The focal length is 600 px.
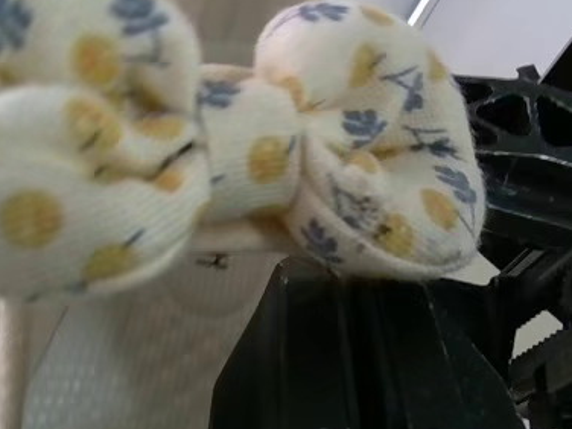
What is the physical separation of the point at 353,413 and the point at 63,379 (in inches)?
2.81

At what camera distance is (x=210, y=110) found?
64 millimetres

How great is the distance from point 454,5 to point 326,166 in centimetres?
87.9

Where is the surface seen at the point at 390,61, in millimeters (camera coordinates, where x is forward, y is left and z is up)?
(68, -12, 17)

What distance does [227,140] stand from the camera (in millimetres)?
62

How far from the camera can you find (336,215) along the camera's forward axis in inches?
2.49

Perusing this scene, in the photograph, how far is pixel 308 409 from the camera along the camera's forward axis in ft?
0.196

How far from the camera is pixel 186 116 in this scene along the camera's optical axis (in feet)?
0.207

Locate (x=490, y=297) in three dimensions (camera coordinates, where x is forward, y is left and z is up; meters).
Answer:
(0.119, -0.041, -0.017)

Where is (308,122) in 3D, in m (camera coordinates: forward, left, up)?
(0.064, -0.002, 0.010)

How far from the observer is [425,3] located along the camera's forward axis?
0.858 m

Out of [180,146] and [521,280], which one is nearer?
[180,146]

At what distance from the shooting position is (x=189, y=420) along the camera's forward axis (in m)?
0.121

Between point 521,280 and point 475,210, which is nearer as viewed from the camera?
point 475,210

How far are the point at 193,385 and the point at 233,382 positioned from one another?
0.059m

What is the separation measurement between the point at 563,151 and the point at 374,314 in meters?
0.048

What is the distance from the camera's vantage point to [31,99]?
0.214ft

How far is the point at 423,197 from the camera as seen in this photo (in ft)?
0.218

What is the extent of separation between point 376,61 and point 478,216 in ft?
0.070

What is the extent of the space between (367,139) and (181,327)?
7.1 centimetres
